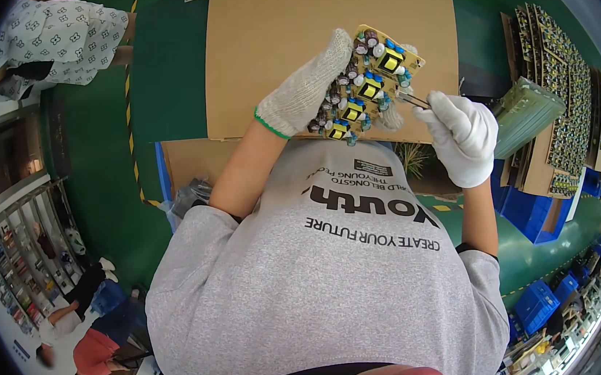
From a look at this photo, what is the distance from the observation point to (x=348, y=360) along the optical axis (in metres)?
0.122

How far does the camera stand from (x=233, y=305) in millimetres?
148

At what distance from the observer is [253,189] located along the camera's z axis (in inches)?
11.53

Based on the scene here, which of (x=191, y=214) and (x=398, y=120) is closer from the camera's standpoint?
(x=398, y=120)

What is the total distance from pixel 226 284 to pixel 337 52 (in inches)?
7.83

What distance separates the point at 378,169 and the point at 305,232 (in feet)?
0.559

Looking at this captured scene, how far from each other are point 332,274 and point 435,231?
0.389 ft

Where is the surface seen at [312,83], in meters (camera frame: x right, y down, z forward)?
(0.010, -0.085, 0.170)

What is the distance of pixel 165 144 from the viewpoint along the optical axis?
0.684m

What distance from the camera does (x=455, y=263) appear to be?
0.179 meters

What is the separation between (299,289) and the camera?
0.162 metres

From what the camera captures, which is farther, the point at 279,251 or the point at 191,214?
the point at 191,214

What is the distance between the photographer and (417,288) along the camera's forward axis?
0.162 m

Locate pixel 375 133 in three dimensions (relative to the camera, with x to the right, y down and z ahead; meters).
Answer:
(0.144, -0.102, 0.404)

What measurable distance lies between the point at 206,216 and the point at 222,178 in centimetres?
5.5

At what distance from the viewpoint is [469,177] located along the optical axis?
193 mm

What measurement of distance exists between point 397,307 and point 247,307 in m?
0.120

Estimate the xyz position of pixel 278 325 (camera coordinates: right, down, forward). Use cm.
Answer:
(-1.7, 10.0, 14.1)

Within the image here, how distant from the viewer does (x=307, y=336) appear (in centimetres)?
13.7

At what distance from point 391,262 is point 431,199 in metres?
0.760
